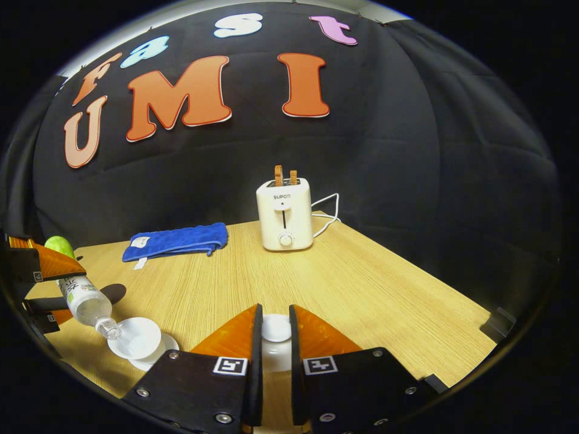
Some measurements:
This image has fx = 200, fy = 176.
How far apart, point to point, are the spot at pixel (245, 119) and the spot at pixel (264, 127) in centimeters? Answer: approx. 7.2 centimetres
I need to know which of the spot at pixel (318, 348) and the spot at pixel (246, 149) is farther from the camera. Answer: the spot at pixel (246, 149)
Does the spot at pixel (318, 217) appear closer to the camera than the spot at pixel (245, 119) in this picture? Yes or no? Answer: no
How far away does the spot at pixel (256, 174) sit from the point where this was shot in centimeters? Answer: approx. 64.6 centimetres
